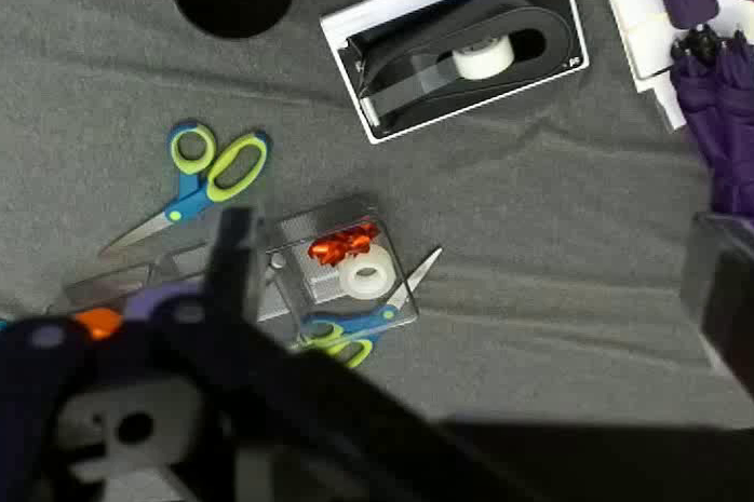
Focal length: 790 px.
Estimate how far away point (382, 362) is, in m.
0.86
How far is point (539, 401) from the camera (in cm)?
91.0
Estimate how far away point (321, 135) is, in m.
0.71
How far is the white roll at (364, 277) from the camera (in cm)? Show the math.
Actual span ≈ 5.7 cm
Endpoints: (342, 289), (392, 262)
Span in pixels = √((392 - 342)² + (289 - 262)²) = 57 px
Depth = focal length × actual span / span in pixels = 790 × 5.7 / 57 = 79.0 cm
